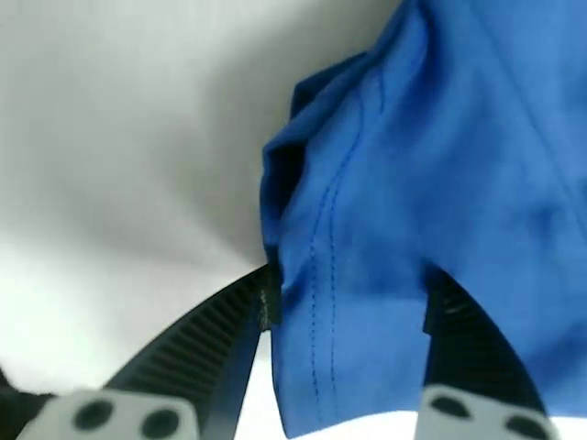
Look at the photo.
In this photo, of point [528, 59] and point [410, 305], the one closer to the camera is point [528, 59].
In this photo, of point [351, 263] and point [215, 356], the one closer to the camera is point [215, 356].
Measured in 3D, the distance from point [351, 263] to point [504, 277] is 4.7 cm.
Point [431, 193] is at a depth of 11.5 cm.
